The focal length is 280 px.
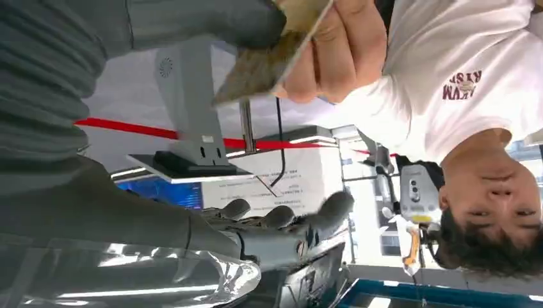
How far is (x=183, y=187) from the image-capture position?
6.799m

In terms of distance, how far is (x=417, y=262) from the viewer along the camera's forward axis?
1.644m

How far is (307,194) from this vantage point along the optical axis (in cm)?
573.3
